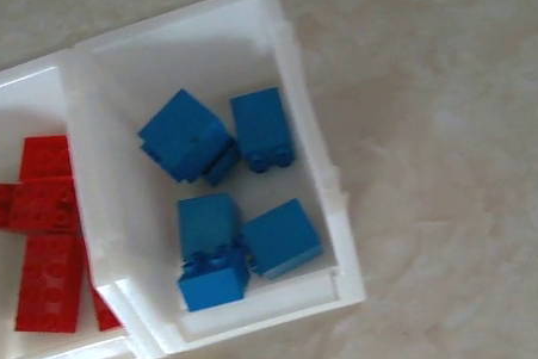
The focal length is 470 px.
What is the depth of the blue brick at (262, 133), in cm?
29.9
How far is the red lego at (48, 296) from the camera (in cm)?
29.9
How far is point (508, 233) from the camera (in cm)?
29.0
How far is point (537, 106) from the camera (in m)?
0.304
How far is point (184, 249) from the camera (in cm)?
27.8
